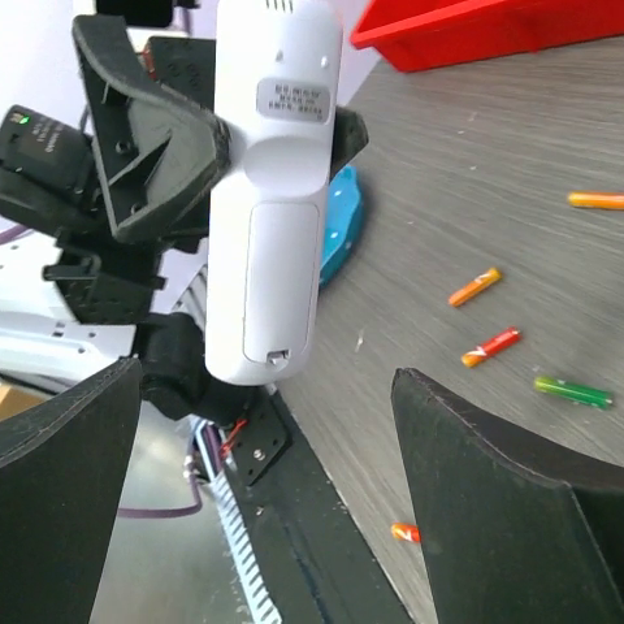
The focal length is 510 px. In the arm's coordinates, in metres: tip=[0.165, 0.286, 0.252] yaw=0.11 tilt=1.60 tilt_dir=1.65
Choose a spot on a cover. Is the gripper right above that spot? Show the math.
Cover: pixel (274, 280)
Where the gripper would land: (596, 548)
Gap right in the picture ~ -0.002 m
Gap up in the picture ~ 0.045 m
Picture right, in the arm's axes = (cos(yaw), sin(yaw)) = (cos(0.11), sin(0.11)) = (0.994, 0.110)
Picture up, in the arm's axes = (-sin(yaw), cos(yaw)) = (-0.110, 0.994)
Move = gap right * picture right + gap up * picture up = -0.002 * (0.994, 0.110) + 0.045 * (-0.110, 0.994) = (-0.007, 0.045) m
New position = tip + move = (0.165, 0.286) + (-0.007, 0.045) = (0.158, 0.331) m
Length of the move = sqrt((-0.007)**2 + 0.045**2) = 0.046 m
Lined up (within 0.02 m)? 0.046 >= 0.02, so no
